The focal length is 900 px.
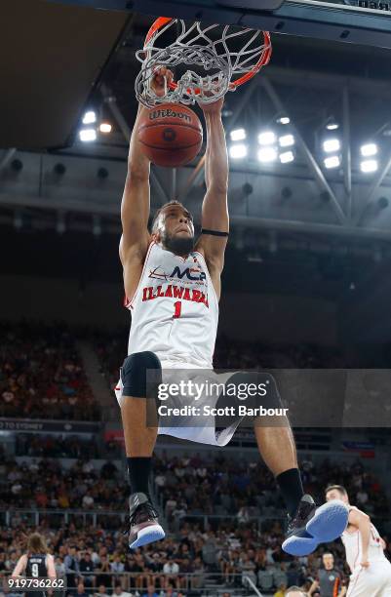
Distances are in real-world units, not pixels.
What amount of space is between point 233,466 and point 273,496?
1.37 meters

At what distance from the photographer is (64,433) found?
22.8 m

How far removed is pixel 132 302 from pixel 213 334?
568 mm

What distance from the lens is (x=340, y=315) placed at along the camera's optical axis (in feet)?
99.1

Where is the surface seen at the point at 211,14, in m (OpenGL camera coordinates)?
(0.09, 1.69, -5.38)

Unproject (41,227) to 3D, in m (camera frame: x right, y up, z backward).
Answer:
(-3.64, 1.67, -21.39)

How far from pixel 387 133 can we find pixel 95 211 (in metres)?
8.58

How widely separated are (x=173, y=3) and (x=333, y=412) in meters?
9.72

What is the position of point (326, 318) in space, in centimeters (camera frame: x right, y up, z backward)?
(438, -67, -3033)

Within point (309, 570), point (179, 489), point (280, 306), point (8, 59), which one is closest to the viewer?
point (8, 59)

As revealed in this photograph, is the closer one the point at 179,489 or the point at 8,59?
the point at 8,59

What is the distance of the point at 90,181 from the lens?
19141 millimetres

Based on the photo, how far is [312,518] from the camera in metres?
5.16

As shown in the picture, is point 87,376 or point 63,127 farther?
point 87,376

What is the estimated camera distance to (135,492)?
5477mm

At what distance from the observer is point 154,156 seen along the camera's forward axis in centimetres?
608

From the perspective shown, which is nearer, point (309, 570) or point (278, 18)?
point (278, 18)

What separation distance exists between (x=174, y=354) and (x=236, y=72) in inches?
85.7

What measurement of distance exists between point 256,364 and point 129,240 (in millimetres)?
21656

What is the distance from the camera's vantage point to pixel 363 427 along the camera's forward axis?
998 inches

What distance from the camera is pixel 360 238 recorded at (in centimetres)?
2077

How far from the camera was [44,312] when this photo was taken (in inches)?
1131

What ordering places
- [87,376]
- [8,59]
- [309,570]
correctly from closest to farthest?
1. [8,59]
2. [309,570]
3. [87,376]
